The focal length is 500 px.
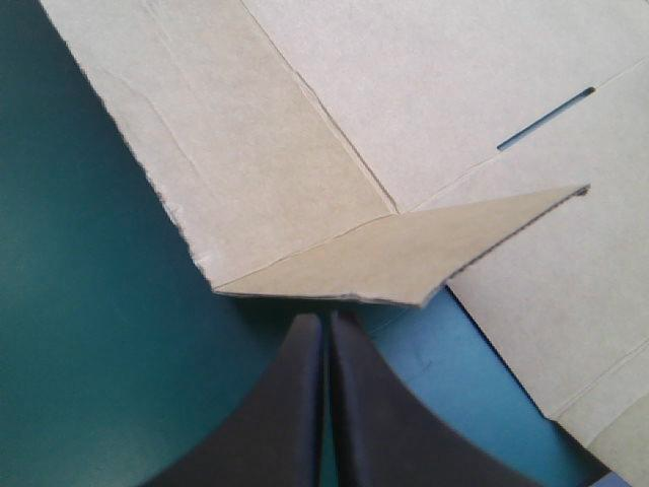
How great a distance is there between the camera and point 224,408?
0.677ft

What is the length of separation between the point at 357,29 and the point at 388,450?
236 millimetres

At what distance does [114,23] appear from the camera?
267mm

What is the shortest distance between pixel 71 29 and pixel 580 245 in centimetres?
27.3

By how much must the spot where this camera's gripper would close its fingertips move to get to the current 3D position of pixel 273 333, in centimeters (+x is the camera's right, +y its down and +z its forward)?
(-2.2, 1.8, 9.5)

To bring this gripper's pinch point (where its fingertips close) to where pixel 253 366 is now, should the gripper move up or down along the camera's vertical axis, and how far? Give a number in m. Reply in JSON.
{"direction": "down", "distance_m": 0.031}

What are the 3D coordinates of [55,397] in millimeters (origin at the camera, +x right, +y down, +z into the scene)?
(-110, 74, 210)

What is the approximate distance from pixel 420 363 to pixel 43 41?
0.248 metres

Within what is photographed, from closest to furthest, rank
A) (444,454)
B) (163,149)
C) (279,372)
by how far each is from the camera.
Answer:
(444,454), (279,372), (163,149)

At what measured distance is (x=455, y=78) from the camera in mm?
253

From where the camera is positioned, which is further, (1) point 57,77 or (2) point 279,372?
(1) point 57,77

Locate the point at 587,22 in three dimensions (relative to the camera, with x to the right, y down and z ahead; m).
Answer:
(0.137, -0.101, 0.261)

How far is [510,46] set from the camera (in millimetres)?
258

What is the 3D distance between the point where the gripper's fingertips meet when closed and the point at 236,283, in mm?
105

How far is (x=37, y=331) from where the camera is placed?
0.218 m

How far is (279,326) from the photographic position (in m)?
0.216

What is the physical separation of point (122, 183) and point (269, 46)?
0.102m

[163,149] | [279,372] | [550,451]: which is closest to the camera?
[279,372]

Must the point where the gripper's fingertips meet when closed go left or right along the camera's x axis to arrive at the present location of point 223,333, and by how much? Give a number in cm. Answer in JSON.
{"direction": "left", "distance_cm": 4.3}

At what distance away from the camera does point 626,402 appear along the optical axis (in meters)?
0.204

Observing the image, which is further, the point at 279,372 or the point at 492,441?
the point at 492,441

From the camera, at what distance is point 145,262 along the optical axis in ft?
0.744

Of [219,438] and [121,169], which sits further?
[121,169]

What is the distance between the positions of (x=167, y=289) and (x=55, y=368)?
0.055 meters

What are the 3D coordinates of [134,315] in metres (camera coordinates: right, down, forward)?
(-0.081, 0.042, 0.220)

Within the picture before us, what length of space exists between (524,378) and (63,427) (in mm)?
189

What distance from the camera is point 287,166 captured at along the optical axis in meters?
0.240
